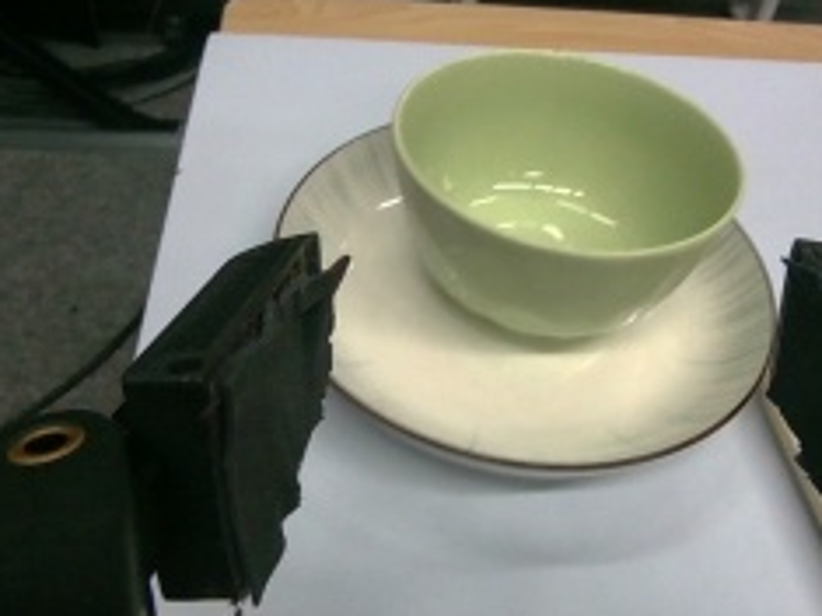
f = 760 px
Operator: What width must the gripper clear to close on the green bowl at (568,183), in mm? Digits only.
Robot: 113
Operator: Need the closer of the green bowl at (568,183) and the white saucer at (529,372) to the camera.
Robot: white saucer
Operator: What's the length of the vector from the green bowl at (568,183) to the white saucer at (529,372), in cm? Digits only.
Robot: 9.1
